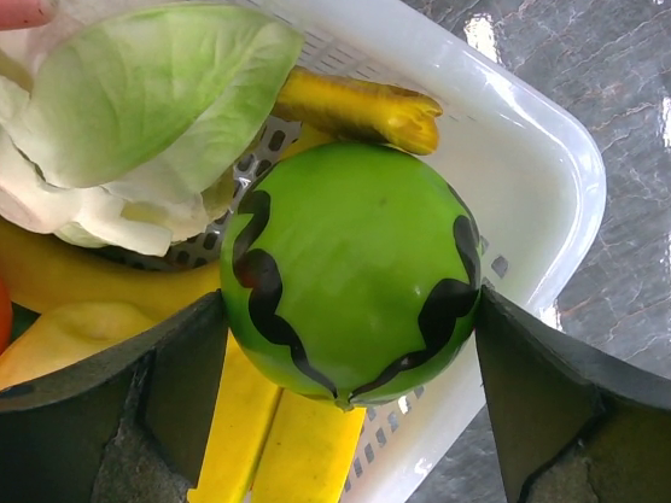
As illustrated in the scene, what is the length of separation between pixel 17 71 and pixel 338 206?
0.283 feet

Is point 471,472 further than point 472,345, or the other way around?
point 471,472

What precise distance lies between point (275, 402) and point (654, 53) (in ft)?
0.802

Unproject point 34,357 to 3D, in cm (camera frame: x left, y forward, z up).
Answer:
(10.2, 16.5, -3.6)

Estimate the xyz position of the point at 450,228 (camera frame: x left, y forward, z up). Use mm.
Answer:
(-31, 124, 6)

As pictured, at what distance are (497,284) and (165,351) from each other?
117 mm

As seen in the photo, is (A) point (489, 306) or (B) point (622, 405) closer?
(B) point (622, 405)

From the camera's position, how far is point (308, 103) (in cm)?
12.8

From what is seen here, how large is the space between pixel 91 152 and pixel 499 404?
0.403ft

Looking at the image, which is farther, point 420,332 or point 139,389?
point 420,332

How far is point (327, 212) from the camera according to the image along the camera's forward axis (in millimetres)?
120

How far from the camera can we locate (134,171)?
0.412 ft

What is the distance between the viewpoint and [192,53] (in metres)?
0.119

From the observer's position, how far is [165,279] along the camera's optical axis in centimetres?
23.0

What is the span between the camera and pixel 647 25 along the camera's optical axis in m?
0.219

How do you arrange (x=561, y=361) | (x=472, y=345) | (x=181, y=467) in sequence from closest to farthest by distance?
(x=561, y=361) → (x=181, y=467) → (x=472, y=345)

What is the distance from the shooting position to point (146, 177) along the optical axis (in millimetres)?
129

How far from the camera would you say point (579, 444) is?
0.248 ft

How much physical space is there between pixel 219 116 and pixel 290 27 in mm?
31

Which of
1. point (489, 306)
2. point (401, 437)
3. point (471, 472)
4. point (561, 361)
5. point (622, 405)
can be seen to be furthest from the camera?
point (471, 472)

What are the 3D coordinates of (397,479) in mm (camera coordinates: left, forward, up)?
(-26, 197, -95)

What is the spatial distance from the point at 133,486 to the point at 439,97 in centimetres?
11.7

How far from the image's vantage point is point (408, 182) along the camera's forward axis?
12.5 cm
